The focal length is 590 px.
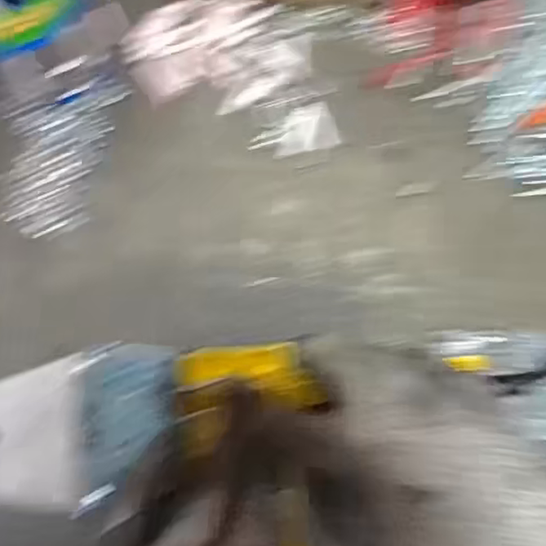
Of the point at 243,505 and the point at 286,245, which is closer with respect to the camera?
the point at 243,505

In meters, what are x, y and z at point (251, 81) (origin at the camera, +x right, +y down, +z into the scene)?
(-0.012, -0.110, 0.327)

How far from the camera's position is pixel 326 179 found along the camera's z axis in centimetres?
32.7

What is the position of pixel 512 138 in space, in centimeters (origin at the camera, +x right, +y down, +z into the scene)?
(13.6, -7.7, 33.0)

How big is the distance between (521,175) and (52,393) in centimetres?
27.1

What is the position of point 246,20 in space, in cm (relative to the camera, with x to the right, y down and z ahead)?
(-1.5, -14.6, 32.9)

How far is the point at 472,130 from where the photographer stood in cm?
33.4

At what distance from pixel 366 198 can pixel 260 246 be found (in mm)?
65

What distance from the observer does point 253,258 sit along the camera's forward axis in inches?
12.81

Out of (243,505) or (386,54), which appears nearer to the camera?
(243,505)

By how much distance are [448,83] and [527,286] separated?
0.12 meters

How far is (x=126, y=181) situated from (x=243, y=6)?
0.12 meters

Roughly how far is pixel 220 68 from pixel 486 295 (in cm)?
19.5

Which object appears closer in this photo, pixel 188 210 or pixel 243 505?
pixel 243 505

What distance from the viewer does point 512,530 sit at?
21.9 centimetres

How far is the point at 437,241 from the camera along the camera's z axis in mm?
327

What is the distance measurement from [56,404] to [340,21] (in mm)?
254

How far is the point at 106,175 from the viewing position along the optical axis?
321 mm

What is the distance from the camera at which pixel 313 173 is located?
1.071ft

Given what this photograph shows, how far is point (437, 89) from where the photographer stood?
1.084ft

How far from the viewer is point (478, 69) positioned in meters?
0.33
